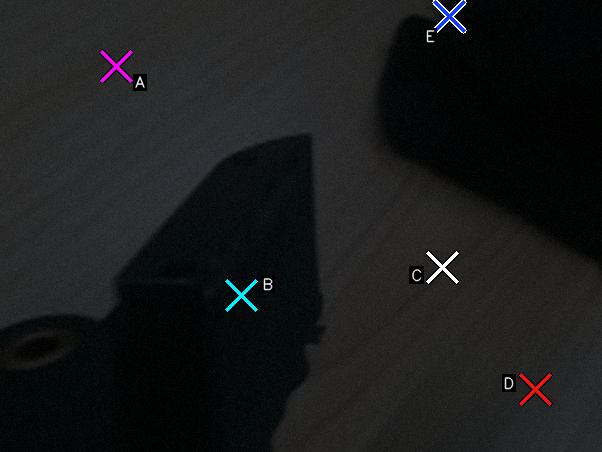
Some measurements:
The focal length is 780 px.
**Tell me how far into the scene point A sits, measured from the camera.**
181 mm

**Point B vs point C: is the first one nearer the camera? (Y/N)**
Y

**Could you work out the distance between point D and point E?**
102 mm

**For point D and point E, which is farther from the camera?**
point E

